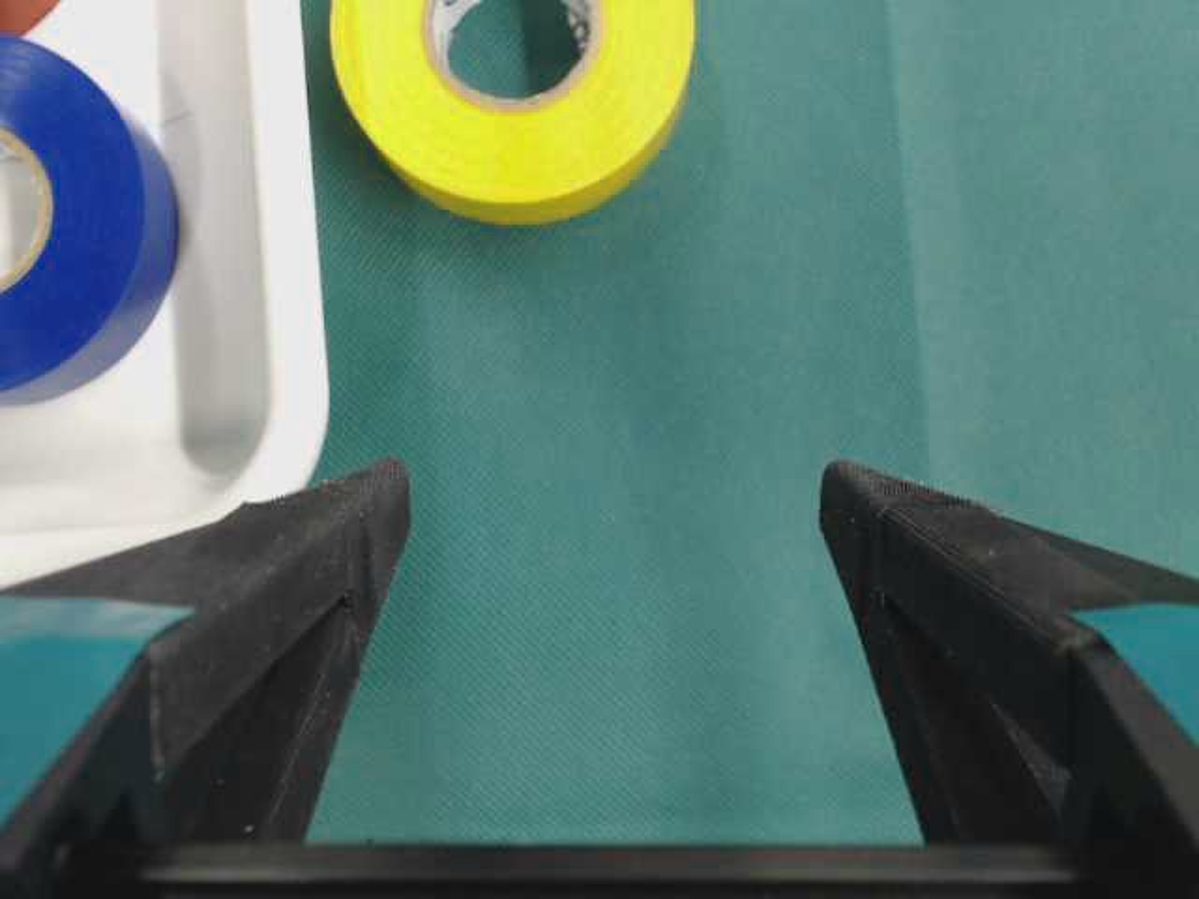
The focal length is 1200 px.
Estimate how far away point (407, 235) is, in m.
0.256
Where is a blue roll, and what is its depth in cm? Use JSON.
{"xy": [66, 216], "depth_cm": 23.1}
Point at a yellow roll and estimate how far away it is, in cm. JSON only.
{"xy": [508, 111], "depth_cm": 23.8}
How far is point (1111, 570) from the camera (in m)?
0.113
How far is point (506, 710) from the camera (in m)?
0.247
